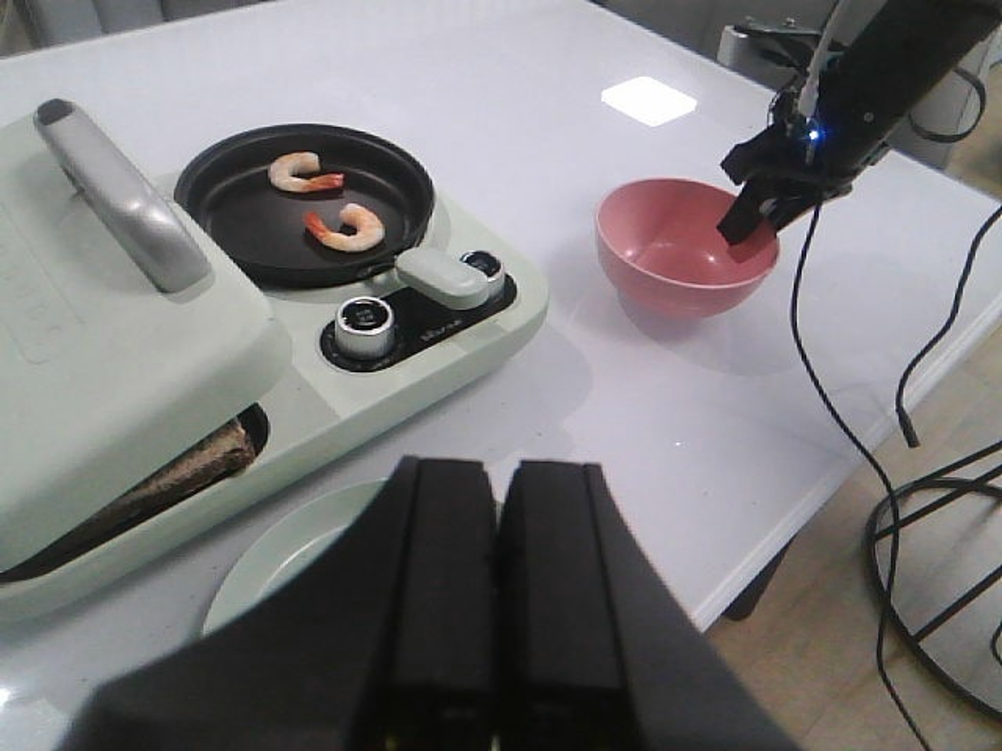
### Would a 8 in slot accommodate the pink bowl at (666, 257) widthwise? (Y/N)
Y

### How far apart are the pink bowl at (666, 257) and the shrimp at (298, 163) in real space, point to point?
0.291 m

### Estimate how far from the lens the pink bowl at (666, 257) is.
0.612 m

